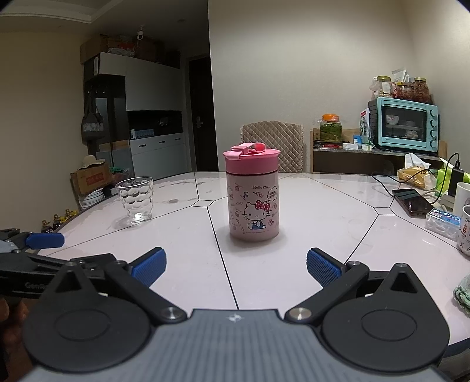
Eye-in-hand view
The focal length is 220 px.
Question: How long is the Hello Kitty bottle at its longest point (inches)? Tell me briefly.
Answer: Roughly 5.9 inches.

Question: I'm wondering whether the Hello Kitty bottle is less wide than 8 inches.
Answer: Yes

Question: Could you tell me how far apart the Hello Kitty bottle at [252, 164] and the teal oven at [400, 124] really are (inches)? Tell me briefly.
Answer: I get 46.7 inches.

